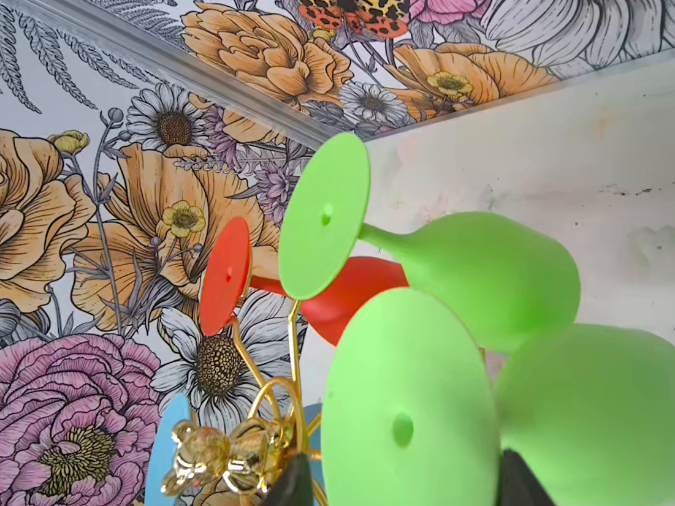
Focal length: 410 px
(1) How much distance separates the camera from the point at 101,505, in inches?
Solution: Looks like 28.8 inches.
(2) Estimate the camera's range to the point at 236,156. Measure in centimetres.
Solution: About 79.9 centimetres from the camera.
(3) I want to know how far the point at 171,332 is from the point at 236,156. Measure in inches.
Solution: Approximately 12.2 inches.
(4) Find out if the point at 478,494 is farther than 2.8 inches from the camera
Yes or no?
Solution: yes
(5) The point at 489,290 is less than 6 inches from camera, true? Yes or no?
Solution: no
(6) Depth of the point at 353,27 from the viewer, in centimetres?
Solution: 50.7 centimetres or so.
